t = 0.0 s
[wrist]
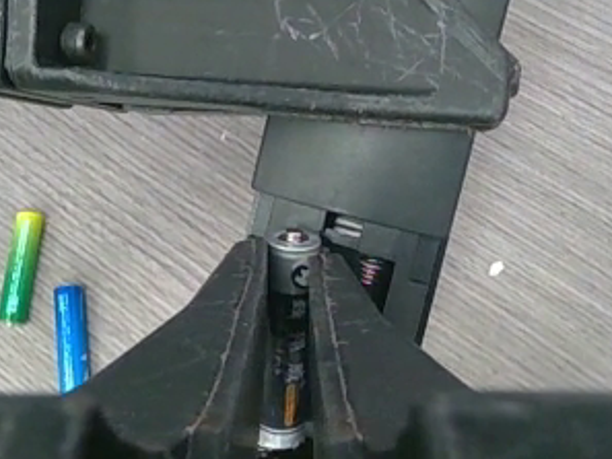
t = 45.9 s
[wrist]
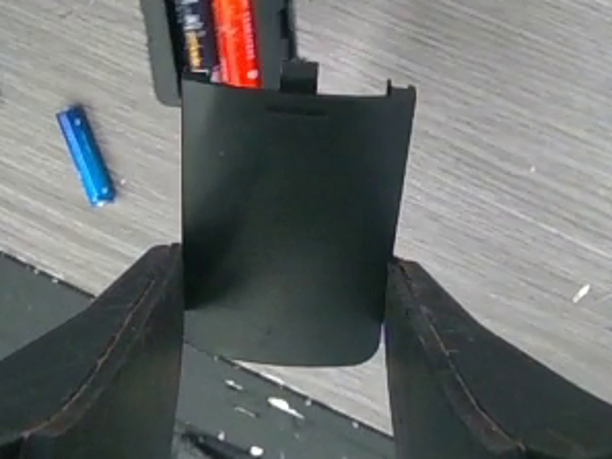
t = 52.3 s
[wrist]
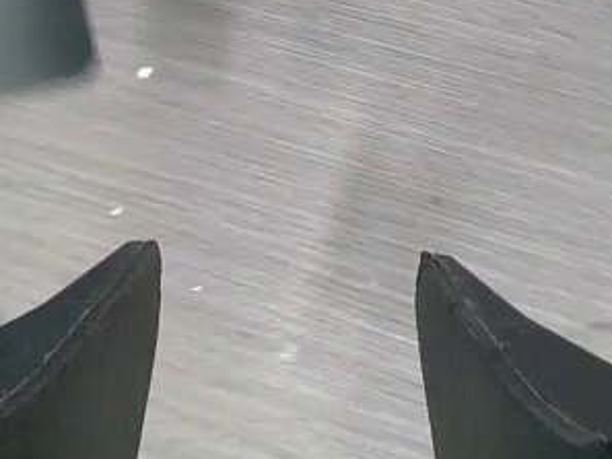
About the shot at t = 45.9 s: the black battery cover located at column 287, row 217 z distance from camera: 13.9 cm
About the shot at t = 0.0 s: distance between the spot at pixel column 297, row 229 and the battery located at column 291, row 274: 1.1 cm
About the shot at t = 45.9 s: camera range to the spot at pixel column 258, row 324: 15.0 cm
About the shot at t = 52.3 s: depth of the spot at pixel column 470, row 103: 32.7 cm
